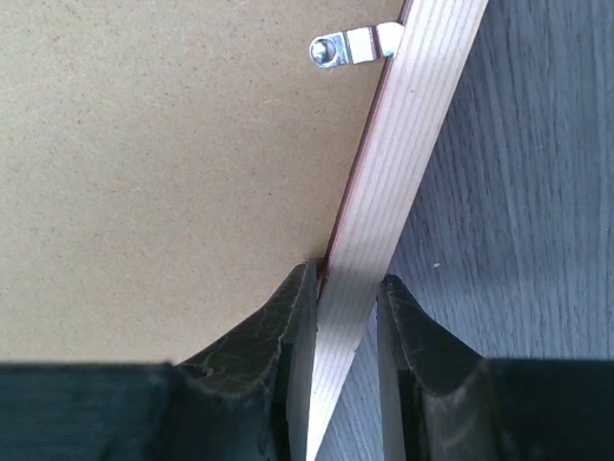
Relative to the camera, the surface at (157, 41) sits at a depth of 13.1 cm.
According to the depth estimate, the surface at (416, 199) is 14.3 cm from the camera.
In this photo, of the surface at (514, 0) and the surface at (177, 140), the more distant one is the surface at (177, 140).
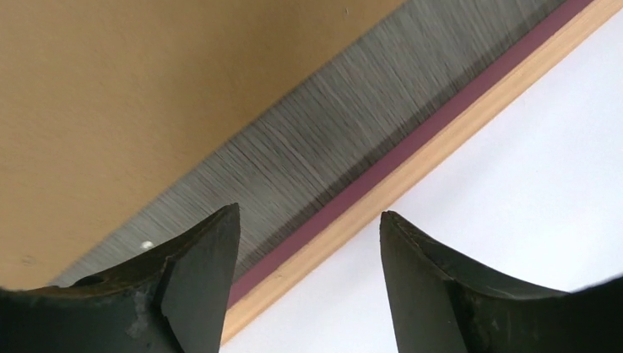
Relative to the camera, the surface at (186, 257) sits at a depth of 9.3 cm.
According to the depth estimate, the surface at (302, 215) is 20.9 cm from the camera.
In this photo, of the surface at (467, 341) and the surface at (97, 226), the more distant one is the surface at (97, 226).
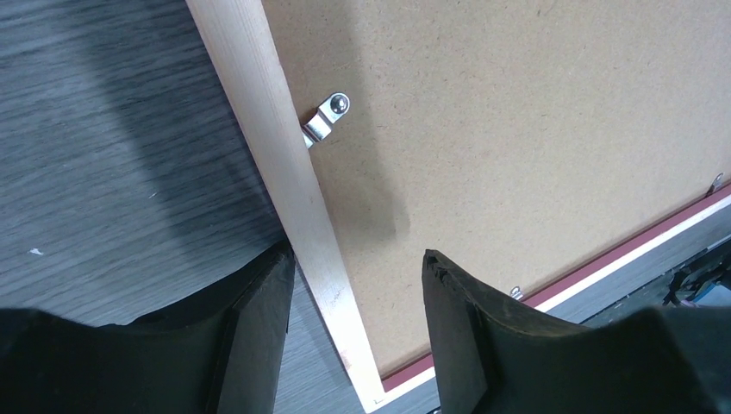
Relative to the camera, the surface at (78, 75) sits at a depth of 9.1 cm.
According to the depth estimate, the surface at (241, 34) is 9.7 cm from the camera.
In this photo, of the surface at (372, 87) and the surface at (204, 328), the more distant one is the surface at (372, 87).
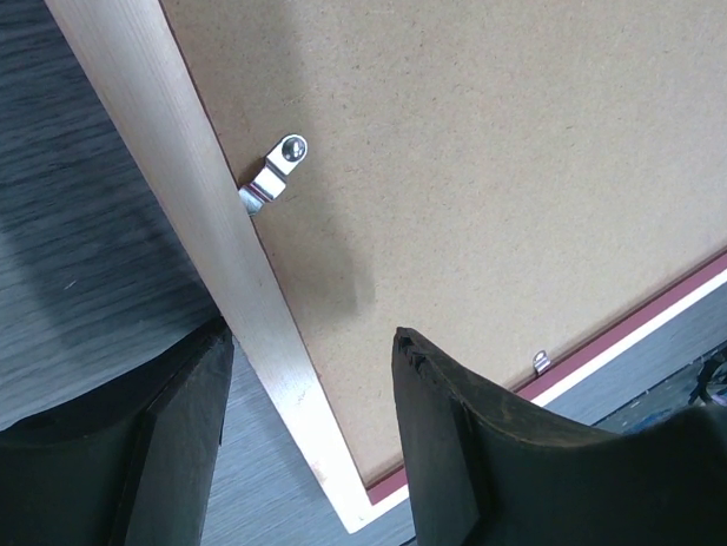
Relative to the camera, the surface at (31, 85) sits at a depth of 8.8 cm.
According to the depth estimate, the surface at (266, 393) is 16.1 cm from the camera.
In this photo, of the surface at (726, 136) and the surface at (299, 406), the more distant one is the surface at (726, 136).
